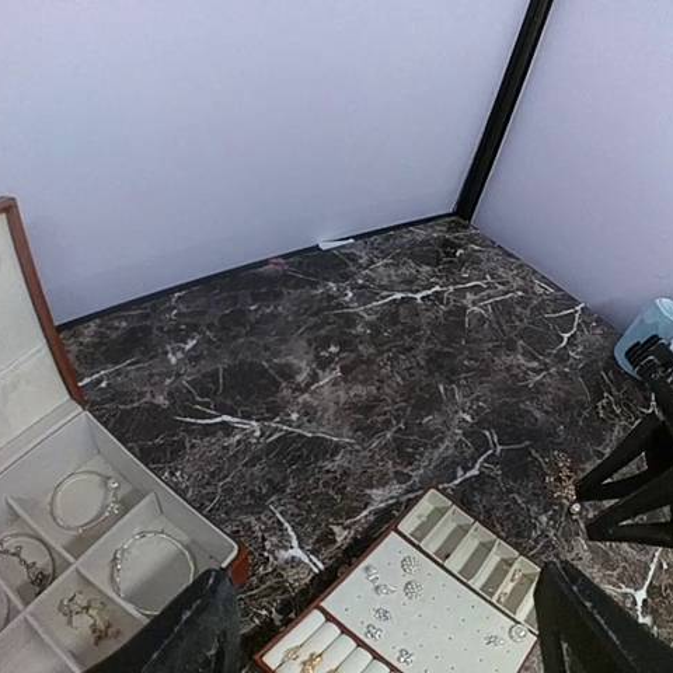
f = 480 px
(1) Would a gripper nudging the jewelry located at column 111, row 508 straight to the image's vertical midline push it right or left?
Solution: right
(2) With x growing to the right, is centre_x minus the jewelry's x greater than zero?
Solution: yes
